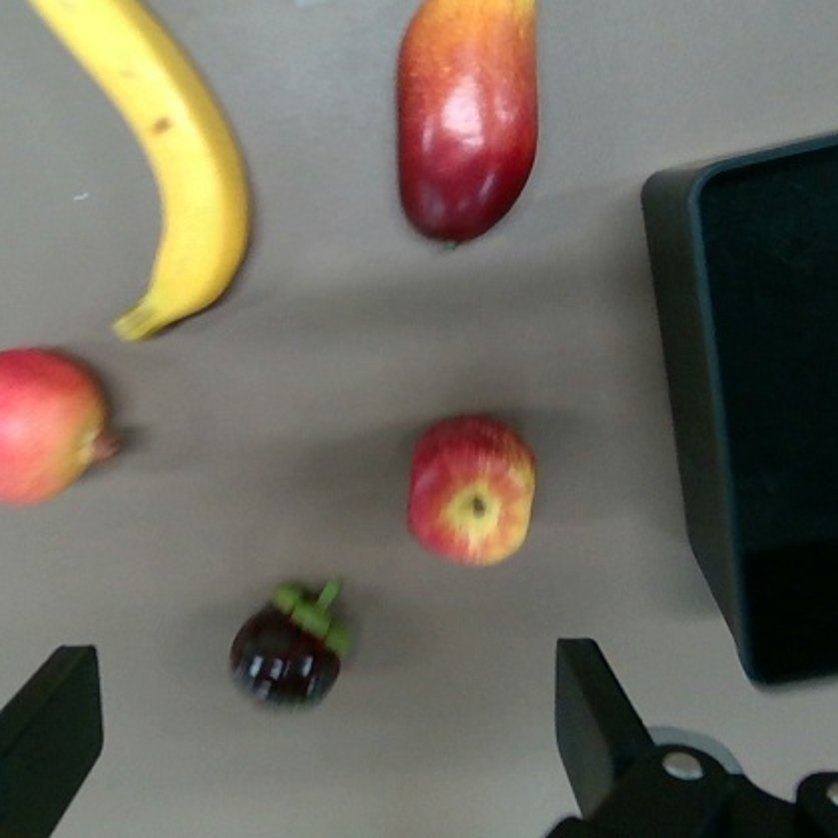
The apple at 469,489, relative to the gripper: left side or right side? Right.
How far is the mangosteen at 286,651 laterally from where the fingertips are? Left 0.041 metres.
camera to the banana at 148,130 distance pls Around 0.352 metres.
What's the distance from the claw tips to the box at 691,400? Around 0.250 metres.
Tool tip moves 0.5 metres along its heading. Still short of the apple at 469,489 afterwards? Write 1 for yes and 0 for no. 0
Where does the banana at 148,130 sit, left or right, with respect to the gripper? Left.
Would you say the end effector should go up or down, in its camera view, to point directly at the banana at 148,130? Up.
